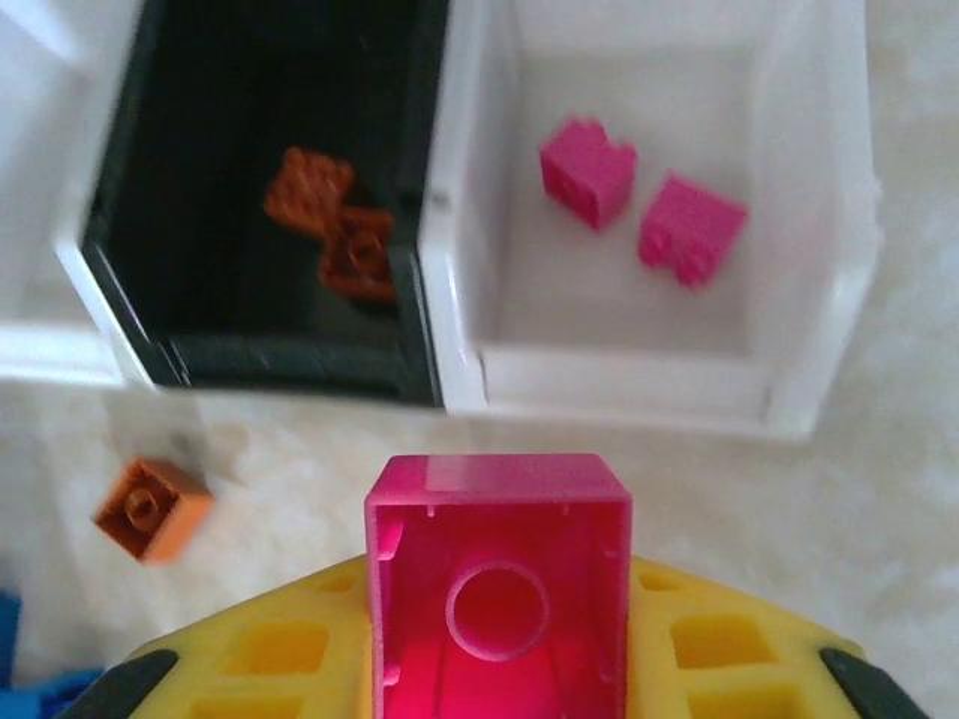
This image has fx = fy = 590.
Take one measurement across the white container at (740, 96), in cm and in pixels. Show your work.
True size: about 12.0 cm
Edge pixels: (424, 219), (875, 219)
Apparent size = 875 - 424 = 451 px
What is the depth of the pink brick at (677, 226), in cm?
19.9
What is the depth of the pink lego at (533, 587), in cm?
6.6
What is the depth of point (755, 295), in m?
0.22
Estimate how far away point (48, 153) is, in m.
0.30
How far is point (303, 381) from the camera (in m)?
0.22
